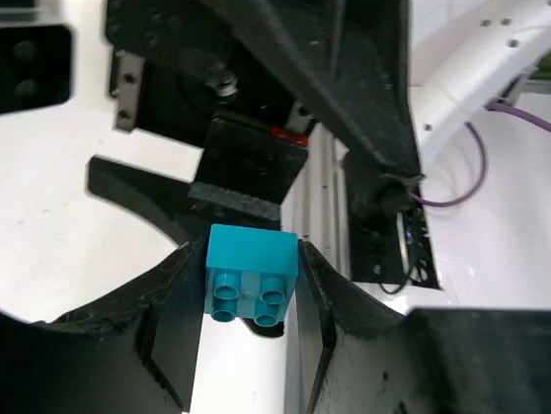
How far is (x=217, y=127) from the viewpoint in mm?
178

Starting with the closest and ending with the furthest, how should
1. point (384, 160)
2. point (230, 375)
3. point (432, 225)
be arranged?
point (384, 160)
point (230, 375)
point (432, 225)

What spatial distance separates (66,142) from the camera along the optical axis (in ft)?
2.116

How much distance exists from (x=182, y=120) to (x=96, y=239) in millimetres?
412

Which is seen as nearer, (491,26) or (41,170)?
(491,26)

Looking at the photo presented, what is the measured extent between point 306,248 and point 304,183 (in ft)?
1.591

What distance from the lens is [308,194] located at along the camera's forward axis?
601 millimetres

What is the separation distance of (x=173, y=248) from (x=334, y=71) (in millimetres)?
463

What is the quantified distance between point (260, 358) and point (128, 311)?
40.4 cm

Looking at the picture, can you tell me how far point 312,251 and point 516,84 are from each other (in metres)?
0.696

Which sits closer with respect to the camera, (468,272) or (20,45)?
(20,45)

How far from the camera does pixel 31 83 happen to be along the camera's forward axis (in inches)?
6.47

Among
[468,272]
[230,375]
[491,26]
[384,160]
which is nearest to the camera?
[384,160]

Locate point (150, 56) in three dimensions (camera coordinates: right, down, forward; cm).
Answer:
(-5.0, -6.0, 15.4)

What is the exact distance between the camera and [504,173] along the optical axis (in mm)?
614

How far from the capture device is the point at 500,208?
0.575 m

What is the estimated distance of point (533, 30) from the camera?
335mm

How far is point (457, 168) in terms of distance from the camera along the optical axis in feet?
2.027

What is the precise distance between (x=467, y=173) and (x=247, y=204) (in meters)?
0.521

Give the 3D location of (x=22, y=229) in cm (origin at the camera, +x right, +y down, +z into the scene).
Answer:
(-36.5, 3.3, 54.6)

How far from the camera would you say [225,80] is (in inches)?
6.36

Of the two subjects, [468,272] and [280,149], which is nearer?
[280,149]

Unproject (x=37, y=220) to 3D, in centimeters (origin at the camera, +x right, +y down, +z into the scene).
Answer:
(-34.9, 2.0, 55.5)
